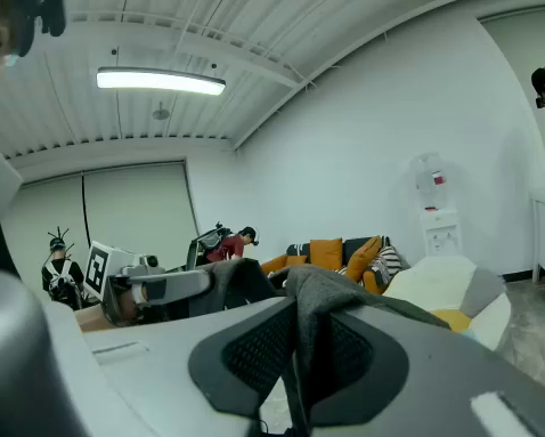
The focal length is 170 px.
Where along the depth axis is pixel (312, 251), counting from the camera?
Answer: Around 217.9 centimeters
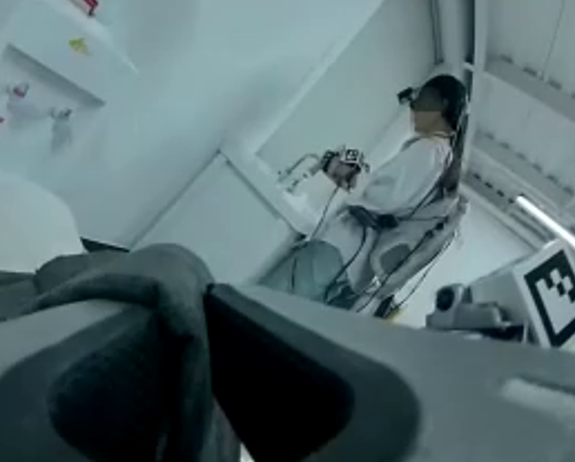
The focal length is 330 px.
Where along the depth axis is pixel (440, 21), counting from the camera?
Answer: Around 239.4 centimeters
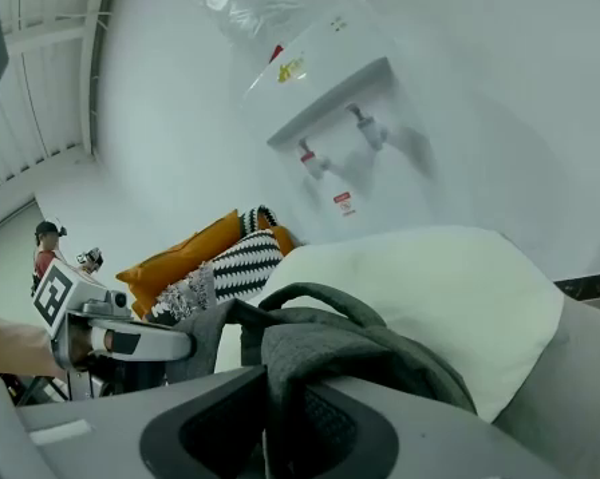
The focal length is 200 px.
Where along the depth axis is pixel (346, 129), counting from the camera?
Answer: Around 30.5 centimeters
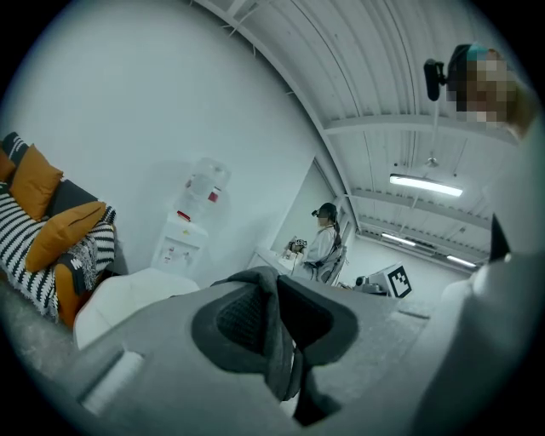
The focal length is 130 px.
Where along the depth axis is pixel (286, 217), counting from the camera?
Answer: Around 202.9 centimeters
